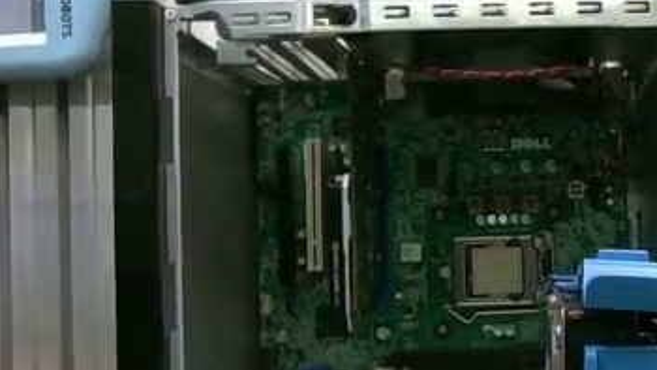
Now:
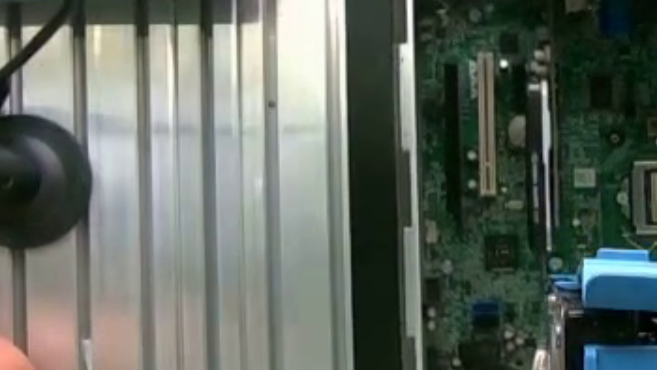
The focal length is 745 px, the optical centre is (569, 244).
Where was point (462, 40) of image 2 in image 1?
[297, 123]
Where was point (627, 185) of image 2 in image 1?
[450, 259]
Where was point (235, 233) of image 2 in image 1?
[89, 303]
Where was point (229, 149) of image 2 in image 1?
[84, 224]
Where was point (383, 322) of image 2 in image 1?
out of view
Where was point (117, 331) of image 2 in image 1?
out of view
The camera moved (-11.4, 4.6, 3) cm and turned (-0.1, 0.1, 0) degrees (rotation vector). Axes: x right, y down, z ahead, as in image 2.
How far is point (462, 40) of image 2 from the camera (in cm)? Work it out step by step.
Match in image 1: (297, 123)
Lens distortion: small
With the camera's turn undone = (297, 123) rotated by (0.1, -0.1, 0) degrees = (295, 122)
Disparity in x = 295 - 462 = -167 px
Pixels from centre = 295 - 569 = -274 px
Depth = (focal length · move right - pixels from centre · move ahead) / disparity = (745 · (-11.4) - (-274) · 3) / (-167) = (-8493 - (-822)) / (-167) = -7671 / (-167) = 45.9 cm
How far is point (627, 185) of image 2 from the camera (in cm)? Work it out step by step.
Match in image 1: (450, 259)
Lens distortion: small
With the camera's turn undone = (450, 259) rotated by (0.1, -0.1, 0) degrees = (449, 258)
Disparity in x = 449 - 627 = -178 px
Pixels from centre = 449 - 569 = -120 px
Depth = (focal length · move right - pixels from centre · move ahead) / disparity = (745 · (-11.4) - (-120) · 3) / (-178) = (-8493 - (-360)) / (-178) = -8133 / (-178) = 45.7 cm
